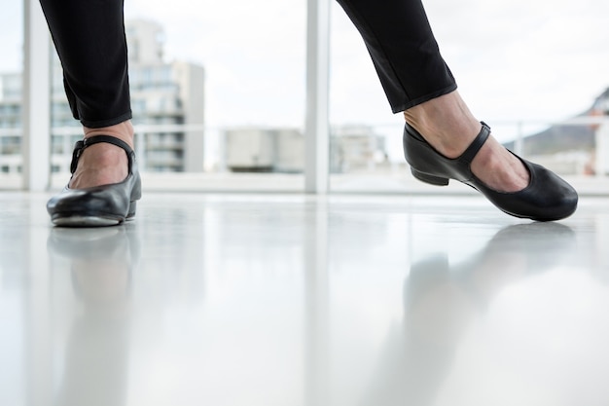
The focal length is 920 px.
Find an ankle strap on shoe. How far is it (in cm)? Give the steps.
Position in the image: (97, 140)
Opposite edges: (72, 152), (129, 146)
Apparent size = √((129 − 72)² + (152 − 146)²) = 57 px
Physical size ≈ 7.4 cm
Depth = focal length × physical size / apparent size = 920 × 7.4 / 57 = 119.4 cm
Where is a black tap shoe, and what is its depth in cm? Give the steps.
Position in the image: (513, 203)
Opposite edges: (404, 147), (575, 207)
Apparent size = √((575 − 404)² + (207 − 147)²) = 181 px
Physical size ≈ 23.4 cm
Depth = focal length × physical size / apparent size = 920 × 23.4 / 181 = 118.9 cm
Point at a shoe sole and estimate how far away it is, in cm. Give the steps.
Position in the image: (85, 221)
Opposite edges: (52, 220), (122, 221)
Apparent size = √((122 − 52)² + (221 − 220)²) = 70 px
Physical size ≈ 8.4 cm
Depth = focal length × physical size / apparent size = 920 × 8.4 / 70 = 110.4 cm
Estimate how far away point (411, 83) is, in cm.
110.3
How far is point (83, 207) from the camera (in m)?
1.086
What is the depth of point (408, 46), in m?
1.081
